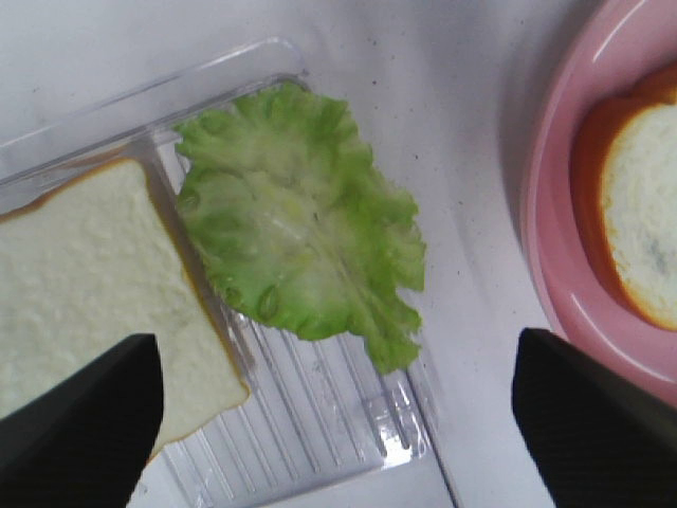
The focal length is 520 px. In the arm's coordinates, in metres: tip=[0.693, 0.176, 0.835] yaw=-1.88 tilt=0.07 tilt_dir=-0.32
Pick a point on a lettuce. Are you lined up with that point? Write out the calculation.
Lettuce: at (307, 240)
Spot straight below the gripper: (332, 256)
Error right in the image: about -0.010 m
Error up in the image: about 0.005 m
Image right, in the arm's axes = (cos(yaw), sin(yaw)) = (cos(-1.88), sin(-1.88)) = (-0.304, -0.953)
Image up, in the arm's axes = (-sin(yaw), cos(yaw)) = (0.953, -0.304)
Move = error right * image right + error up * image up = -0.010 * (-0.304, -0.953) + 0.005 * (0.953, -0.304) = (0.008, 0.008) m
New position = tip + move = (0.693, 0.176) + (0.008, 0.008) = (0.701, 0.184) m
Length of the move = sqrt(0.008^2 + 0.008^2) = 0.011 m
Lined up (within 0.02 m)? 0.011 < 0.02, so yes
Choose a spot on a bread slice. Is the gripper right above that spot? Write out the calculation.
Bread slice: at (92, 272)
Spot straight below the gripper: (332, 256)
Error right in the image: about -0.081 m
Error up in the image: about -0.001 m
Image right, in the arm's axes = (cos(yaw), sin(yaw)) = (cos(-1.88), sin(-1.88)) = (-0.304, -0.953)
Image up, in the arm's axes = (-sin(yaw), cos(yaw)) = (0.953, -0.304)
Move = error right * image right + error up * image up = -0.081 * (-0.304, -0.953) + (-0.001) * (0.953, -0.304) = (0.024, 0.077) m
New position = tip + move = (0.693, 0.176) + (0.024, 0.077) = (0.717, 0.253) m
Length of the move = sqrt(0.024^2 + 0.077^2) = 0.081 m
Lined up (within 0.02 m)? 0.081 >= 0.02, so no
